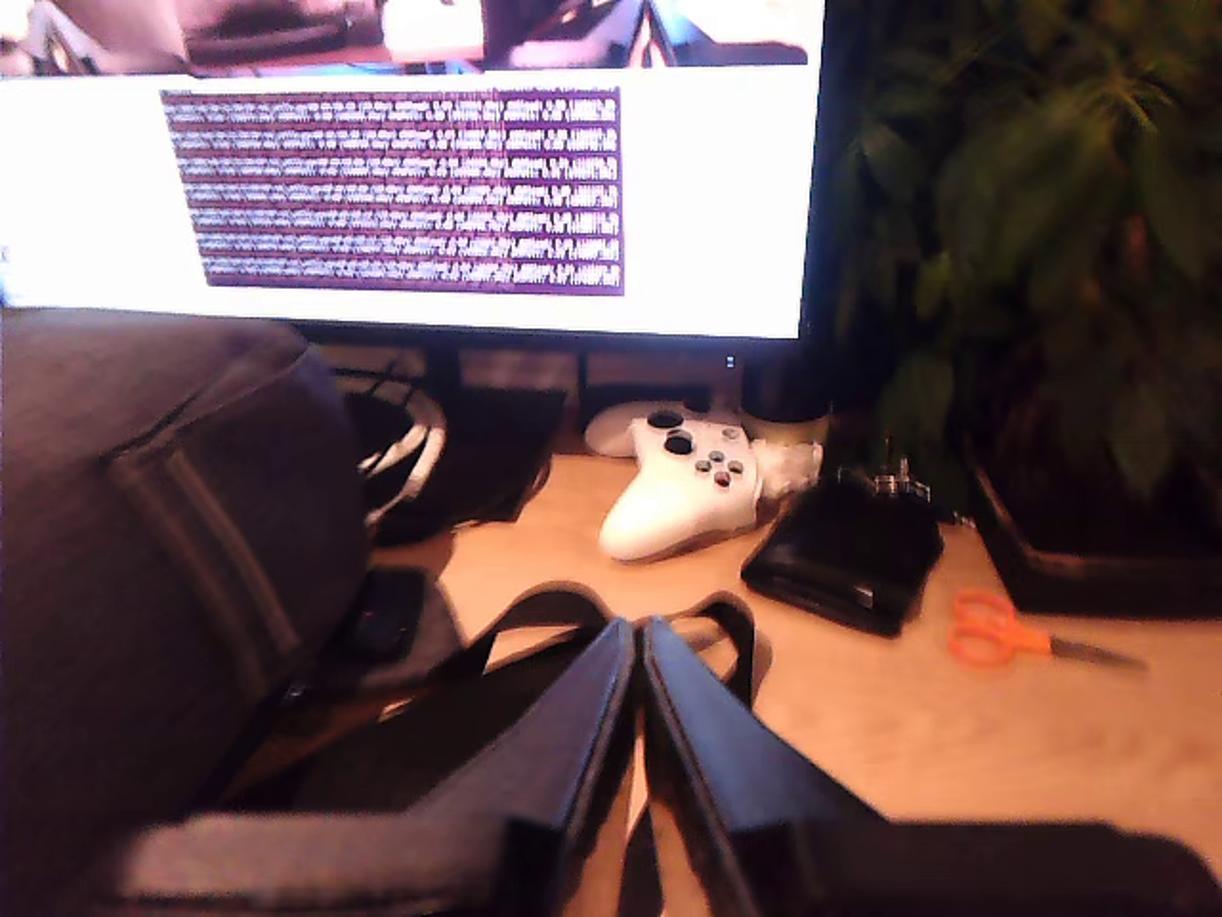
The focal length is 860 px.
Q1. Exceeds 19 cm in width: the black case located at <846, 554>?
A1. no

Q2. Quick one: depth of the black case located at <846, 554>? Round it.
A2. ~51 cm

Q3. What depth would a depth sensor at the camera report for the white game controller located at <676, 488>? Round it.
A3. ~54 cm

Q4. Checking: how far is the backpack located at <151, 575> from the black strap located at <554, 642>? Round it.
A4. ~20 cm

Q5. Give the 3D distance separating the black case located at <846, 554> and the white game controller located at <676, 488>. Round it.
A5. ~11 cm

